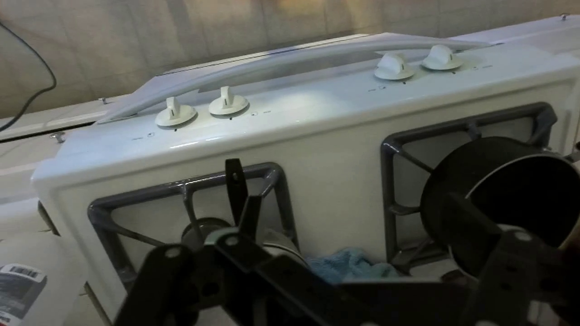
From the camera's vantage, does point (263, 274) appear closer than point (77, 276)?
Yes

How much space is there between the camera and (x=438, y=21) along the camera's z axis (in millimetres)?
1346

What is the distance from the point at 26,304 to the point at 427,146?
20.67 inches

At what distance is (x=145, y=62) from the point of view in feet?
4.08

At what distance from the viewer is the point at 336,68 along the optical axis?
21.75 inches

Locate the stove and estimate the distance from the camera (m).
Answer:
(335, 181), 0.486 m

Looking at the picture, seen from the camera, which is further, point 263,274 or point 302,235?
point 302,235

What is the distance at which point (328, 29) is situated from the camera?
1.30m

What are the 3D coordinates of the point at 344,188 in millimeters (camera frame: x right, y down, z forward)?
(79, 34, 494)

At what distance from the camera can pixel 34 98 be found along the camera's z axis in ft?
4.03

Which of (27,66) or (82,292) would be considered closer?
(82,292)

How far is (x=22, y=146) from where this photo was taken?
0.67m

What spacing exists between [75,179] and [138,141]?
0.289 feet

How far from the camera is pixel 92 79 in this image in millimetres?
1238

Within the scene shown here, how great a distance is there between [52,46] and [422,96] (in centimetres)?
129.8

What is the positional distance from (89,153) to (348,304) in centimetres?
45.3

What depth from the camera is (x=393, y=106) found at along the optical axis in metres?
0.44

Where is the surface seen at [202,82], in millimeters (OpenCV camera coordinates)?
(-146, -137, 545)
